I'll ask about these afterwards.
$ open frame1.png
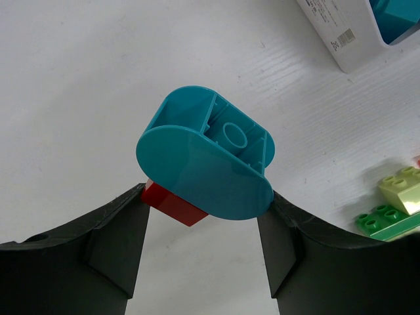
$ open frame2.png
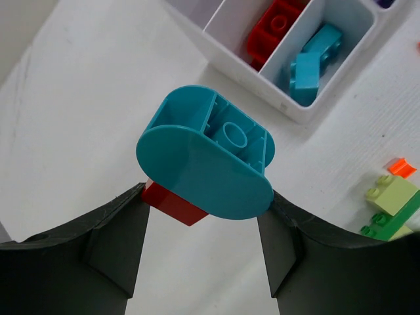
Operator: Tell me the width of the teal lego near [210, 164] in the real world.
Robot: Somewhere near 57 millimetres.
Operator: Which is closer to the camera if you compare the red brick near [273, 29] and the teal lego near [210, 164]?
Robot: Pretty sure it's the teal lego.
